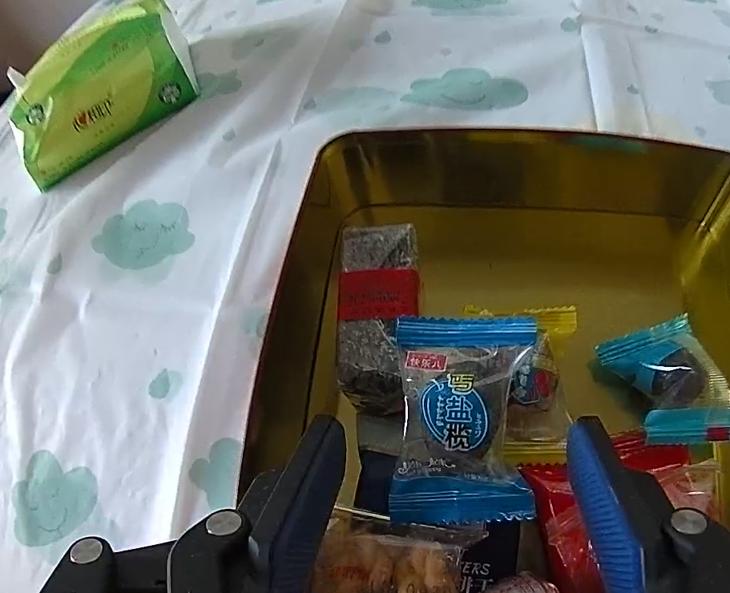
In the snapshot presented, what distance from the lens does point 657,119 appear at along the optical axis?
0.748ft

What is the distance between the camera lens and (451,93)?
26.0 centimetres

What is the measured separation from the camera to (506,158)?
7.18 inches

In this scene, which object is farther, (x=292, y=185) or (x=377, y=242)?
(x=292, y=185)

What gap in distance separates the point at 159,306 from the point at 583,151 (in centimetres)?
20.0

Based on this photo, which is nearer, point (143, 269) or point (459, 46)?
point (143, 269)

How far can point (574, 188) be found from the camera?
0.625 feet

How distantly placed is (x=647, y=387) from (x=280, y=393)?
0.124 metres

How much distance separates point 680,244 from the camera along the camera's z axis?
0.187 m

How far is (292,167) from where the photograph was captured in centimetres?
24.8

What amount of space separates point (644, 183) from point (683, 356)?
7.8 cm

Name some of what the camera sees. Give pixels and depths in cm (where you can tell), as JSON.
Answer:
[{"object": "green tissue pack", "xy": [103, 92], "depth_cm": 26.6}, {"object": "red band", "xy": [378, 310]}, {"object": "blue-wrapped candy", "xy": [458, 417], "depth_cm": 12.9}]

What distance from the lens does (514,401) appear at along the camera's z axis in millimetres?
146

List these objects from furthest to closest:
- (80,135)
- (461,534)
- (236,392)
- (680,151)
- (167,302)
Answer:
1. (80,135)
2. (167,302)
3. (236,392)
4. (680,151)
5. (461,534)

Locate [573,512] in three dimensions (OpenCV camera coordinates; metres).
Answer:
(0.059, 0.064, 0.126)

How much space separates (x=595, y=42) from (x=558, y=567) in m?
0.303

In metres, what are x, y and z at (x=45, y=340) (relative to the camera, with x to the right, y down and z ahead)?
(-0.179, 0.023, 0.231)

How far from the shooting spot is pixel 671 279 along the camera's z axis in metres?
0.181
